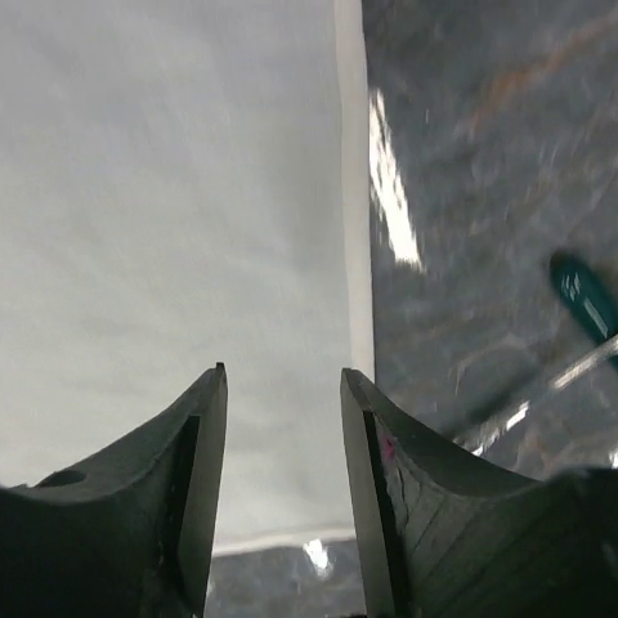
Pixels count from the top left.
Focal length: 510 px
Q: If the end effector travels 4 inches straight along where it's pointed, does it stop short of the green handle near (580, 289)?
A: Nope.
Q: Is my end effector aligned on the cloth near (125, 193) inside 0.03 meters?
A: Nope.
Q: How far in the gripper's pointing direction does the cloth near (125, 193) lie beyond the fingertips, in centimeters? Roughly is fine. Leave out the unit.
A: 8
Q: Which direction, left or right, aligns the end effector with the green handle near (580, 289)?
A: right
